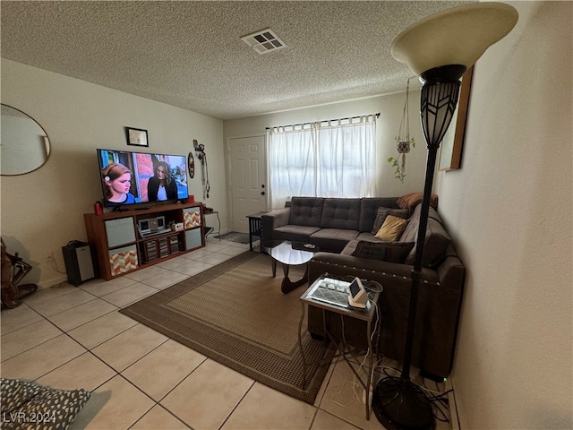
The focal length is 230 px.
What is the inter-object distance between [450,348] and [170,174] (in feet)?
12.1

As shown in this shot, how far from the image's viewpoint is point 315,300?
1.19 meters

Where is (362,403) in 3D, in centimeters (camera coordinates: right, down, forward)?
(41, 103, 125)

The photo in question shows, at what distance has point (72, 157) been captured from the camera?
270 cm

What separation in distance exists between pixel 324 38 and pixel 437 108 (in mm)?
1469

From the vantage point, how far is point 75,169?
2.73 m

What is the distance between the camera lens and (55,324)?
191cm

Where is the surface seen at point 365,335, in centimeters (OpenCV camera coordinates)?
(52, 79, 150)

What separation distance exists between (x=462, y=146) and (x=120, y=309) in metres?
3.14

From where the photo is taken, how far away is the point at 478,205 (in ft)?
3.83

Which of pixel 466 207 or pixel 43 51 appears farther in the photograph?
pixel 43 51

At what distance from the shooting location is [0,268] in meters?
2.05

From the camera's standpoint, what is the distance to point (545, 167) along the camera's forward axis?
0.64 meters

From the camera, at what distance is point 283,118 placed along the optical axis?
4.18 meters

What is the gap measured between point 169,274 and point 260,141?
2883mm

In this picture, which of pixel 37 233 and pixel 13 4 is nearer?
pixel 13 4

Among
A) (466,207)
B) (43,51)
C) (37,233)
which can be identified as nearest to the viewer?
(466,207)

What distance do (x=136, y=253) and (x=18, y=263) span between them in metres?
1.00

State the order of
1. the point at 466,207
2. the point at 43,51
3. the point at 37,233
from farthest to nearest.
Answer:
the point at 37,233
the point at 43,51
the point at 466,207

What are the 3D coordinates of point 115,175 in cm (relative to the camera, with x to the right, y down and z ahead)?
(-210, -49, 281)

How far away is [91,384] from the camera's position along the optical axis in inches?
53.8

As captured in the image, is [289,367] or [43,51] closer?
[289,367]

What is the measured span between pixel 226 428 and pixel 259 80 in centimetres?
314
